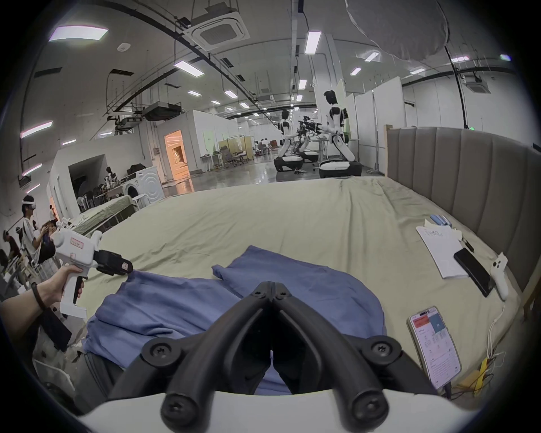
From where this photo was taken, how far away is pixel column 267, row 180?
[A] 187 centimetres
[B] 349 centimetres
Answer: [B]
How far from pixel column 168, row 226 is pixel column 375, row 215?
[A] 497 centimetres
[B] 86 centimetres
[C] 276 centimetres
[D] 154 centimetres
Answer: [B]
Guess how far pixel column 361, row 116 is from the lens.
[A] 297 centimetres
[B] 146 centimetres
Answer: [A]
